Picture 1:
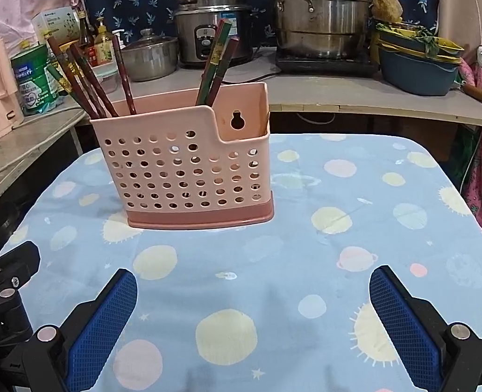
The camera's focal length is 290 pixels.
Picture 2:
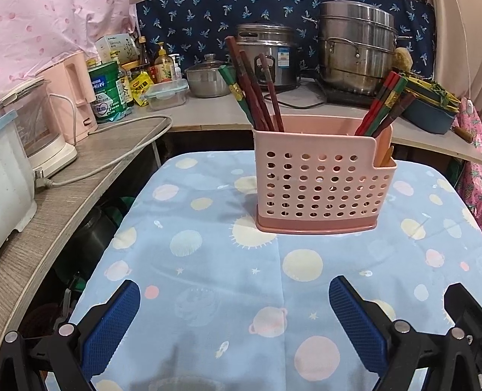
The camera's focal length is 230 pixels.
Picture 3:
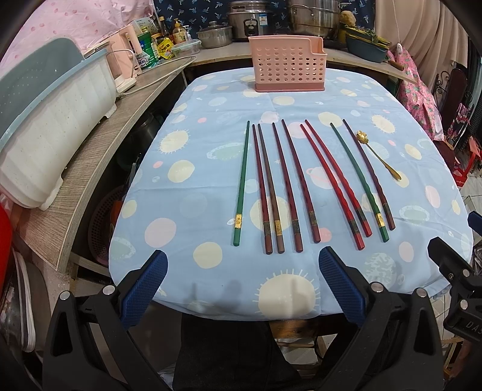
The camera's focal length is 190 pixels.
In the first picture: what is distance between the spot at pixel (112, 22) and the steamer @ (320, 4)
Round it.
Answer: 91 cm.
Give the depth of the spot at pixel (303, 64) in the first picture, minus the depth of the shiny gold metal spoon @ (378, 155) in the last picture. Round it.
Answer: 42 cm.
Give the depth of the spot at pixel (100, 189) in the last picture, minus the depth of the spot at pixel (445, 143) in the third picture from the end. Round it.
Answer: -11 cm.
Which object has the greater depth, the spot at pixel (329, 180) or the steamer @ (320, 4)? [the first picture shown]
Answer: The steamer @ (320, 4).
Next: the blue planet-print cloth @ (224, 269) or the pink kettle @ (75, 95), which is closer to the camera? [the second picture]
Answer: The blue planet-print cloth.
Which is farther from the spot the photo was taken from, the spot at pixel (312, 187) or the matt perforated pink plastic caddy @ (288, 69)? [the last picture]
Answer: The matt perforated pink plastic caddy @ (288, 69).
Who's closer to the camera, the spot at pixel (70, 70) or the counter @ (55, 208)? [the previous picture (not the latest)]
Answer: The counter @ (55, 208).
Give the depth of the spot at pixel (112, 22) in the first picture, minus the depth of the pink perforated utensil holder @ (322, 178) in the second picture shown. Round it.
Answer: 74 cm.
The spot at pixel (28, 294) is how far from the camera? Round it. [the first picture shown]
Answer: 26 cm.
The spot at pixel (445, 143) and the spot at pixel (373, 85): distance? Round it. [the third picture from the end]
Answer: 27 cm.
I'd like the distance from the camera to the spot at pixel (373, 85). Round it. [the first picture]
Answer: 63 cm.
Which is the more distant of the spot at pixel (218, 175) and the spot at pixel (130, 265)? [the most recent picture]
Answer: The spot at pixel (218, 175).
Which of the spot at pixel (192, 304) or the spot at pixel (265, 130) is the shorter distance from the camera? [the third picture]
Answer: The spot at pixel (192, 304).
